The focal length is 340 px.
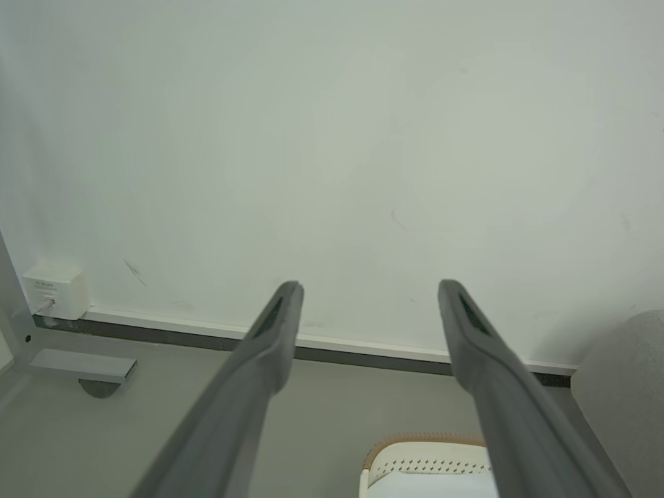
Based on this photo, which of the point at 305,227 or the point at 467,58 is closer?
the point at 467,58

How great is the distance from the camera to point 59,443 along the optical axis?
53.8 centimetres

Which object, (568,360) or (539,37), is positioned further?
(568,360)

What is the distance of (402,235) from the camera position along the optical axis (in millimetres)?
609

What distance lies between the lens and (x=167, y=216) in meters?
0.61

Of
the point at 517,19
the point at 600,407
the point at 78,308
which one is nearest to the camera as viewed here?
the point at 517,19

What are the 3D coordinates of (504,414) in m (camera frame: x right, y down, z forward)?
(0.033, 0.032, 0.060)

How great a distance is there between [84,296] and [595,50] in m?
0.97

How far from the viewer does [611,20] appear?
438 mm

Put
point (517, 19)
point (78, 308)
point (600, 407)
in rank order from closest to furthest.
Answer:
1. point (517, 19)
2. point (600, 407)
3. point (78, 308)

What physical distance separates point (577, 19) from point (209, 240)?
67.1 cm

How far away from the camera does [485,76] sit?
0.48 meters

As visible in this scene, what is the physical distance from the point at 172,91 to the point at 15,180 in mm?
330

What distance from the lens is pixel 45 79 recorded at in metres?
0.52

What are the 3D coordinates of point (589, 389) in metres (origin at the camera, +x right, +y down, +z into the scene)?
(0.481, 0.263, 0.568)

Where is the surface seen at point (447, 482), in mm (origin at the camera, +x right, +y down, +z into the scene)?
(172, 351, 471)

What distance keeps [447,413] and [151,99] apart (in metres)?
0.77

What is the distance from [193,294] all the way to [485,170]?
591mm

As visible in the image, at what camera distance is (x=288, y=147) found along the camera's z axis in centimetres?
55.0

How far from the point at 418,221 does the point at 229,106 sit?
1.168ft

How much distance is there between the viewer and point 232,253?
2.108 ft

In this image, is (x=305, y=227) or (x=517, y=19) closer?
(x=517, y=19)

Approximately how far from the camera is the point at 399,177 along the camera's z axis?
22.07 inches
